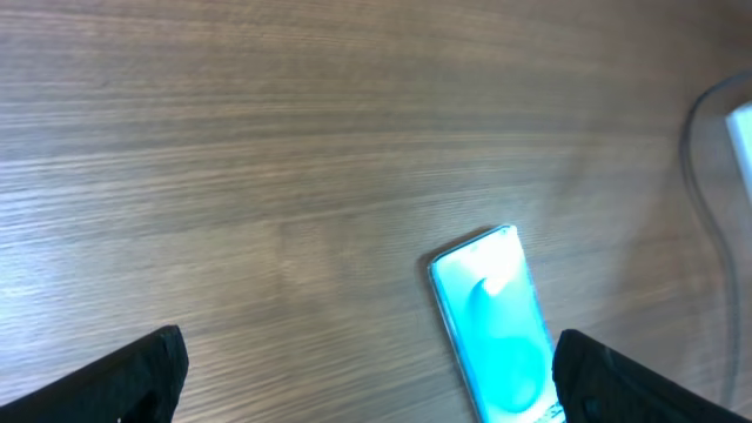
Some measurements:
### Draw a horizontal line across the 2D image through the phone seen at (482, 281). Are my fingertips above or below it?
Below.

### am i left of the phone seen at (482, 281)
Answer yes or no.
Yes.

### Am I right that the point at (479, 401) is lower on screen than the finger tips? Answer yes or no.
Yes.

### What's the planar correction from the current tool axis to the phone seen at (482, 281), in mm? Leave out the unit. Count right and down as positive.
68, 76

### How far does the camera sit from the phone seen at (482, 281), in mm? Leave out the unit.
246

